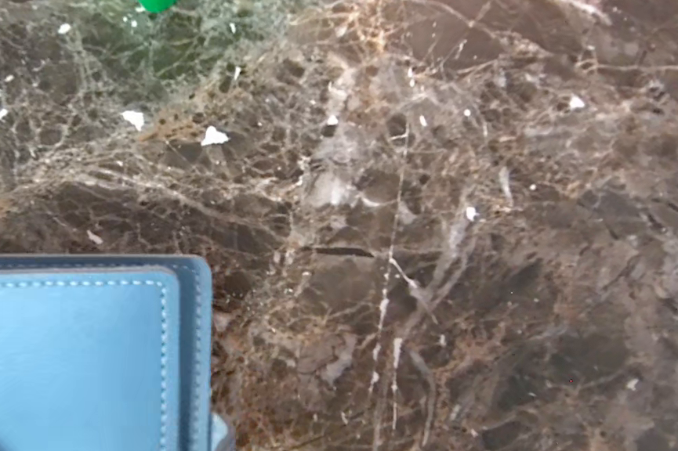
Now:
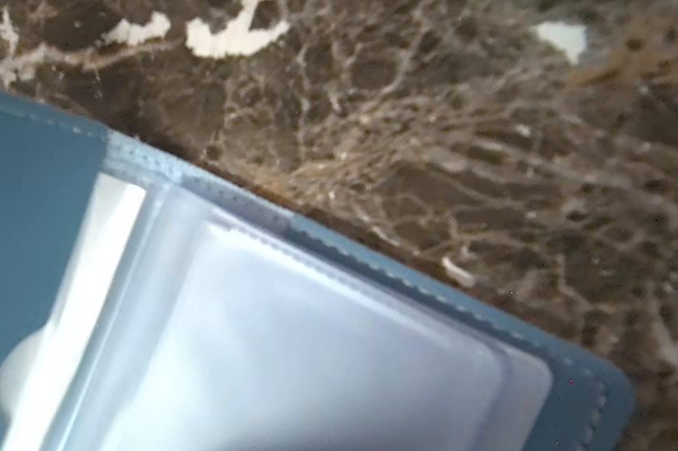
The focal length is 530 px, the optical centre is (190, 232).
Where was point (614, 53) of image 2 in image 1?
[154, 125]
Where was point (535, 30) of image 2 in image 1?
[122, 114]
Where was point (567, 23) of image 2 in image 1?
[135, 111]
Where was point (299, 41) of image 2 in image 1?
[13, 120]
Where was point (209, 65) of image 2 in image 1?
out of view
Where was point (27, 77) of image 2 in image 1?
out of view
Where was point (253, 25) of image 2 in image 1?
out of view
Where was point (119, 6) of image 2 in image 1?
out of view
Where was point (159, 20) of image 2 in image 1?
out of view
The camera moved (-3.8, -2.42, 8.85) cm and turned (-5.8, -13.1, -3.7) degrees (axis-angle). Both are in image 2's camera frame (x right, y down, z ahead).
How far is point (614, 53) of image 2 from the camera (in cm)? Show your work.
In image 1: (154, 125)
Lens distortion: small, but non-square pixels can throw off triangulation
Estimated depth ≈ 8.7 cm
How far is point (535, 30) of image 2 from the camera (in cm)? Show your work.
In image 1: (122, 114)
Lens distortion: small, but non-square pixels can throw off triangulation
Estimated depth ≈ 9.1 cm
